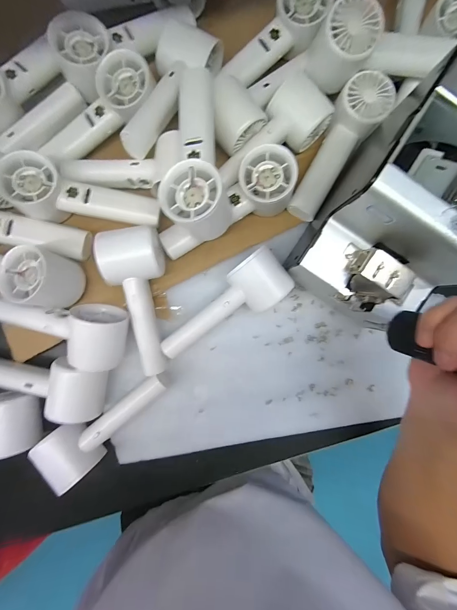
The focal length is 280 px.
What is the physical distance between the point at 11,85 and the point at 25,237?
0.163 m

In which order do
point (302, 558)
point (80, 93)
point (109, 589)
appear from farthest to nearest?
point (80, 93) > point (302, 558) > point (109, 589)

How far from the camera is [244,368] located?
1.094 feet

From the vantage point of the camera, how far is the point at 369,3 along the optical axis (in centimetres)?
25.3

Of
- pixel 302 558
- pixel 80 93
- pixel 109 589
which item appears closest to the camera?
pixel 109 589

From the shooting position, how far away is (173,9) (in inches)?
12.35

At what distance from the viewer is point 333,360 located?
0.345 metres

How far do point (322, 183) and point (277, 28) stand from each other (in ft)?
0.571

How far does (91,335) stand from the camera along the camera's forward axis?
10.98 inches

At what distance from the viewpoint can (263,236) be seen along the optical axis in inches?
13.30

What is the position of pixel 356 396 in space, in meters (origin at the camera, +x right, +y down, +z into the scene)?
(0.158, 0.113, 0.343)

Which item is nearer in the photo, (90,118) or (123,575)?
(123,575)

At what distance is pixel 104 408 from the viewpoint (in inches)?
12.64

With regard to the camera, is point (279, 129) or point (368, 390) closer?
point (279, 129)

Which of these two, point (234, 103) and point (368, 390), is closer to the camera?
point (234, 103)

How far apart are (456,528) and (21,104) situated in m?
0.623

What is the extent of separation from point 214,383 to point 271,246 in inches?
7.08

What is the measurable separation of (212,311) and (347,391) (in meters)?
0.198

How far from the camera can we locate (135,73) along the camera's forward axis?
288 millimetres

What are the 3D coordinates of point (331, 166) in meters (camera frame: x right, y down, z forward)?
(0.115, -0.154, 0.310)

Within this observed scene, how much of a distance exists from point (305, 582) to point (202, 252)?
0.348 m

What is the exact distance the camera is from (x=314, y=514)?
0.323m

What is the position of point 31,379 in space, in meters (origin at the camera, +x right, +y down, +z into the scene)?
(-0.216, 0.082, 0.304)
